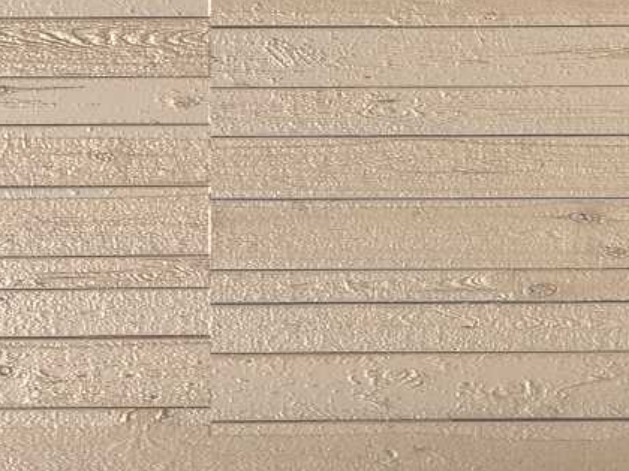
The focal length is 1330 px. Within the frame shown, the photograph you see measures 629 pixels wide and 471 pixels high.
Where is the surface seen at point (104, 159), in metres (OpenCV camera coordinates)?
(-0.14, -0.05, 0.92)

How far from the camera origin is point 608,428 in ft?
3.01

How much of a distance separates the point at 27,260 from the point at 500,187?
1.08ft

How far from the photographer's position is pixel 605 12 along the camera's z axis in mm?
892

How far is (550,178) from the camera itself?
904 millimetres

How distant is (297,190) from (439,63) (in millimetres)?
131

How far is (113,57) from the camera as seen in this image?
911 mm

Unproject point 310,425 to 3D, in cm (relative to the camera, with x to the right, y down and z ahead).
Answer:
(0, 13, 93)

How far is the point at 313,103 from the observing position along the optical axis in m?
0.91

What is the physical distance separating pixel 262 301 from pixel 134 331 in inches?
3.6

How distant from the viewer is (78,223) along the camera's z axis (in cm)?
92

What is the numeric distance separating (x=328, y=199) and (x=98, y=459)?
0.24 metres

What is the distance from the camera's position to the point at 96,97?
3.00 ft

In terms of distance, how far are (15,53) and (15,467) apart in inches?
11.2

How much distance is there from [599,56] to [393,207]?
0.18m

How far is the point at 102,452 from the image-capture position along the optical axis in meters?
0.94

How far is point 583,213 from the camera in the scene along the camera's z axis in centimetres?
91

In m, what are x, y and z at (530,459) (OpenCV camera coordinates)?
(0.15, 0.15, 0.92)
